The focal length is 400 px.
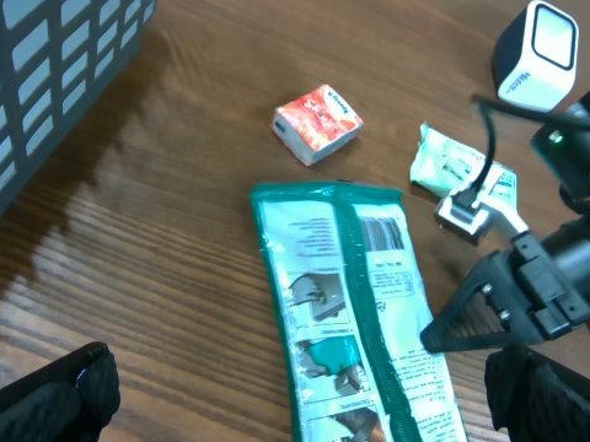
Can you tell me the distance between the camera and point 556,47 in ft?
1.677

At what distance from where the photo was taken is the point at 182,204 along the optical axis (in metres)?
0.302

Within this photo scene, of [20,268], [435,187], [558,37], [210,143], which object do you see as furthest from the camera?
[558,37]

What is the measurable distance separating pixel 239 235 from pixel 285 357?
96 millimetres

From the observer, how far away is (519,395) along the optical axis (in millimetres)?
84

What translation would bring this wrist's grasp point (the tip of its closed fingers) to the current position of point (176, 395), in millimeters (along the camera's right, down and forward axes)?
(-73, 71, 146)

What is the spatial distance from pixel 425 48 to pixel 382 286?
38.0cm

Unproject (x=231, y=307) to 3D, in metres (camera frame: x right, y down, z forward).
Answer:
(-0.044, 0.060, 0.278)

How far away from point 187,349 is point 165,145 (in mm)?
161

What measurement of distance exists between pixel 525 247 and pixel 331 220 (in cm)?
14.1

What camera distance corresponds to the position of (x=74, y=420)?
81 mm

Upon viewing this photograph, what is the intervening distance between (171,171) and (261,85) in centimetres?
13.9

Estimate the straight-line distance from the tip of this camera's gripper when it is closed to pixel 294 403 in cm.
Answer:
18.5

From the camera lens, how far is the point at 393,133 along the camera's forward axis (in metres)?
0.426

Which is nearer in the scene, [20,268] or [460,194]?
[20,268]

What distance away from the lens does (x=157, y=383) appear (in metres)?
0.240

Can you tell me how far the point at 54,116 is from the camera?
0.256 m

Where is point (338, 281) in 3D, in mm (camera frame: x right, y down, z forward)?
(34, 47, 305)

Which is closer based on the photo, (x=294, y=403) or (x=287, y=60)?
(x=294, y=403)

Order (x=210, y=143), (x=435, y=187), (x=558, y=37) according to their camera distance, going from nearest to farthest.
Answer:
(x=210, y=143) < (x=435, y=187) < (x=558, y=37)

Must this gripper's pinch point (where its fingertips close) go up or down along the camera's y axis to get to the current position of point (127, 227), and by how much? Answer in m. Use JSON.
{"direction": "up", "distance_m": 0.029}

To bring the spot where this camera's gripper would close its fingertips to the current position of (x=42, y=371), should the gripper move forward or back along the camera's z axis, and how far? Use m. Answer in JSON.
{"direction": "back", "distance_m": 0.019}

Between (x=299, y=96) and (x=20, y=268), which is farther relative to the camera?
(x=299, y=96)

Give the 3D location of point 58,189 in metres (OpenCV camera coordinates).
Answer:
(-0.162, -0.021, 0.277)

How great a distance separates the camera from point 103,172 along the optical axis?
0.963 ft

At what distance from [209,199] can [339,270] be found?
115mm

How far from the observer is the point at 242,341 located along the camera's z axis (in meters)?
0.269
